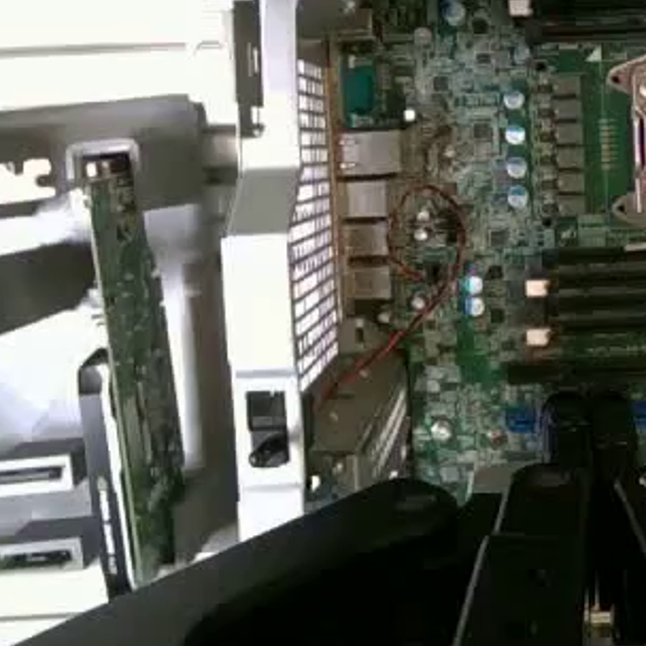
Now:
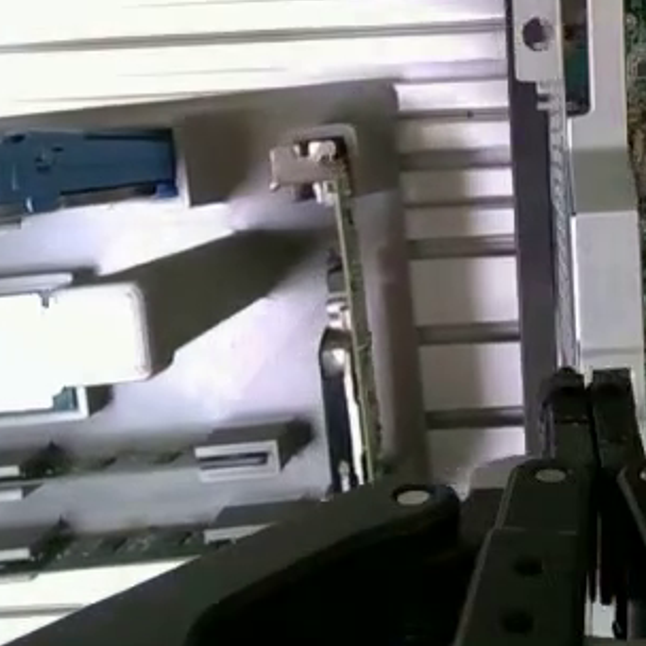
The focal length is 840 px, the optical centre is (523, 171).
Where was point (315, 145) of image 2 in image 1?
[90, 161]
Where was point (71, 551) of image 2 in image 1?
out of view
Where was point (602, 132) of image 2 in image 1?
[273, 154]
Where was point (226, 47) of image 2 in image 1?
[32, 62]
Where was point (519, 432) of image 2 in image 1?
hidden
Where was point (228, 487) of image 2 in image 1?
[28, 502]
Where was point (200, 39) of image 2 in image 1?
[7, 53]
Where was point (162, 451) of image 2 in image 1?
out of view
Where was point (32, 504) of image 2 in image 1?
out of view
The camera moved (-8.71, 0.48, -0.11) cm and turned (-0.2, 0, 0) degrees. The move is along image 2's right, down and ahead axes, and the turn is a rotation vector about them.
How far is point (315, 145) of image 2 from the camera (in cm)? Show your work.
Match in image 1: (90, 161)
Lens distortion: small
Corrected for the turn = (90, 161) rotated by (0.2, 0, 0) degrees = (90, 158)
Shift in x = 90 − 315 = -225 px
Pixels from centre = 90 − 523 = -433 px
Depth = (focal length × move right − pixels from centre × move ahead) / shift = (840 × (-8.71) − (-433) × (-0.11)) / (-225) = (-7316.4 − 47.63) / (-225) = -7364.03 / (-225) = 32.7 cm
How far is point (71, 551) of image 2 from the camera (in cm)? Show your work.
Match in image 1: out of view, so can't triangulate
Depth ≈ 37.0 cm
